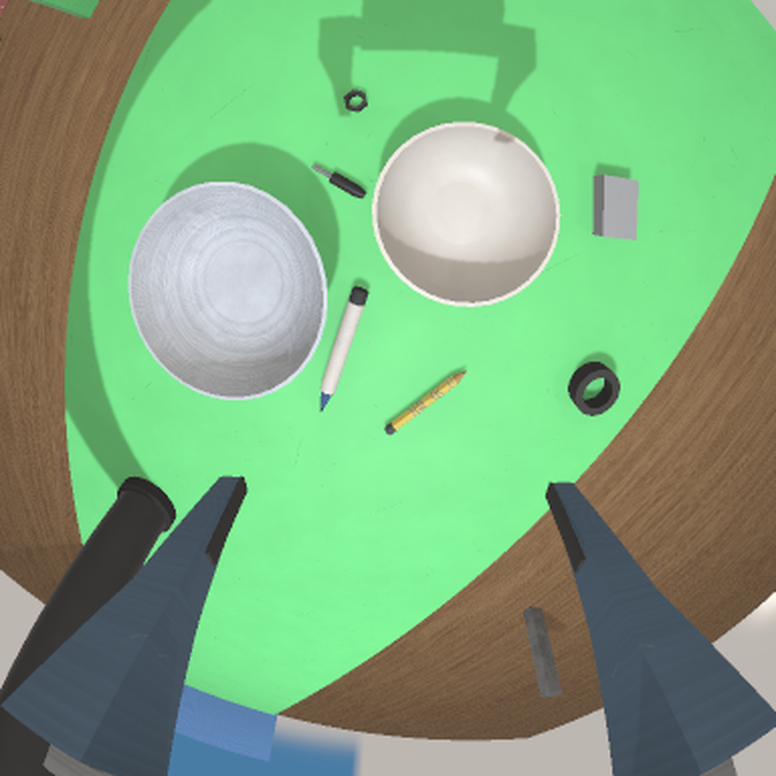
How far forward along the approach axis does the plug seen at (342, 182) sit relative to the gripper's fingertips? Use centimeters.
Looks like 21.8cm.
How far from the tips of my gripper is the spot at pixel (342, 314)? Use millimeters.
Around 233mm to the spot at pixel (342, 314).
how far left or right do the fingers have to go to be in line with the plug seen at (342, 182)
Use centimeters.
4.3cm left.
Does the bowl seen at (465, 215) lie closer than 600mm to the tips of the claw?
Yes.
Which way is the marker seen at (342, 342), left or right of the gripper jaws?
That's left.
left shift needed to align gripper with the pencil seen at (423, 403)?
No.
